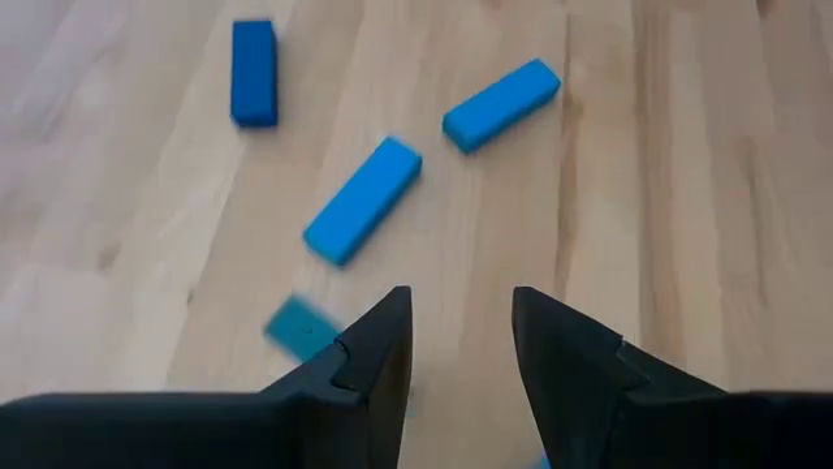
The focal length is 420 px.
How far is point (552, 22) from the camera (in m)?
0.294
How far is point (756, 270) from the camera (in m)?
0.240
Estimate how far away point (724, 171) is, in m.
0.261
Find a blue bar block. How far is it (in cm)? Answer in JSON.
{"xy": [253, 33], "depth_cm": 25.8}
